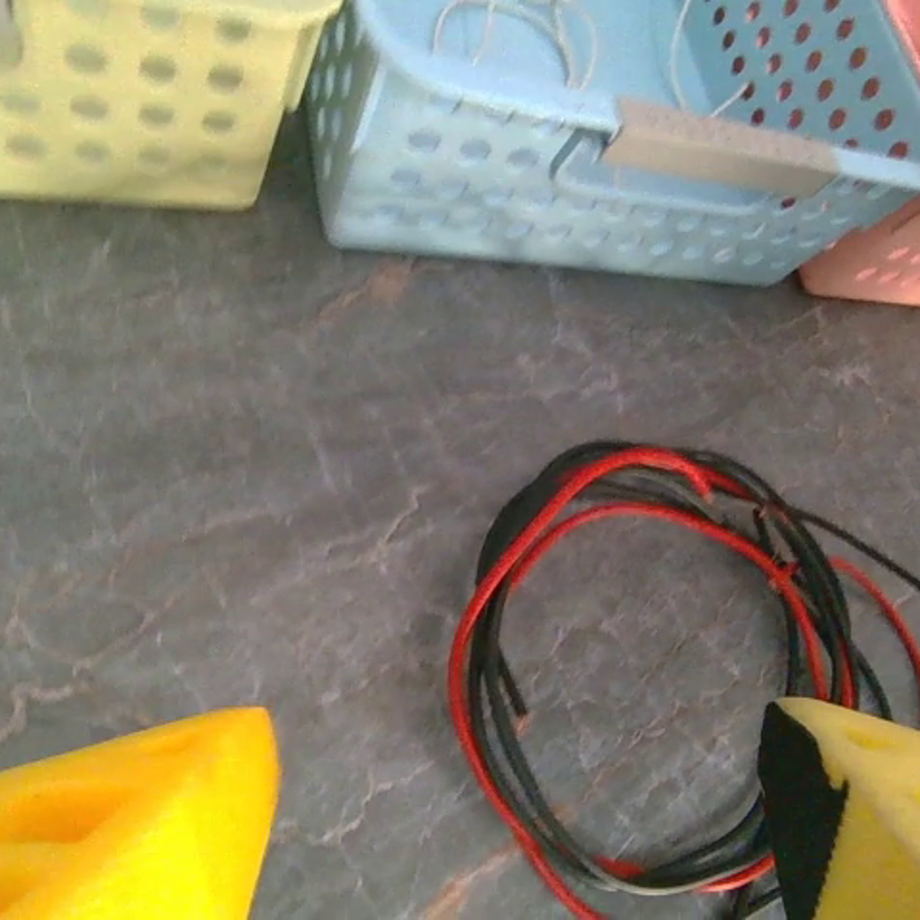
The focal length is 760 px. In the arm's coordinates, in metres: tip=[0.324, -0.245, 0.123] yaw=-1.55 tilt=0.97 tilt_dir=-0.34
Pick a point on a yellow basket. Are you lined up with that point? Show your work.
Yellow basket: at (129, 104)
Where the gripper would land if lowered vertically: (320, 775)
Offset right in the picture ≈ -0.070 m
Offset up in the picture ≈ 0.144 m
Picture right, in the arm's axes = (cos(yaw), sin(yaw)) = (cos(-1.55), sin(-1.55)) = (0.021, -1.000)
Picture up, in the arm's axes = (-sin(yaw), cos(yaw)) = (1.000, 0.021)
Move = offset right · picture right + offset up · picture up = -0.070 · (0.021, -1.000) + 0.144 · (1.000, 0.021) = (0.143, 0.073) m
New position = tip + move = (0.324, -0.245) + (0.143, 0.073) = (0.467, -0.172) m
Length of the move = √(0.143² + 0.073²) = 0.161 m
Lined up (within 0.02 m)? 0.161 ≥ 0.02, so no
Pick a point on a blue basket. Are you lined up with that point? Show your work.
Blue basket: at (453, 152)
Where the gripper would land if lowered vertically: (320, 775)
Offset right in the picture ≈ 0.008 m
Offset up in the picture ≈ 0.151 m
Picture right, in the arm's axes = (cos(yaw), sin(yaw)) = (cos(-1.55), sin(-1.55)) = (0.021, -1.000)
Picture up, in the arm's axes = (-sin(yaw), cos(yaw)) = (1.000, 0.021)
Move = offset right · picture right + offset up · picture up = 0.008 · (0.021, -1.000) + 0.151 · (1.000, 0.021) = (0.151, -0.005) m
New position = tip + move = (0.324, -0.245) + (0.151, -0.005) = (0.475, -0.250) m
Length of the move = √(0.151² + (-0.005)²) = 0.151 m
Lined up (within 0.02 m)? 0.151 ≥ 0.02, so no
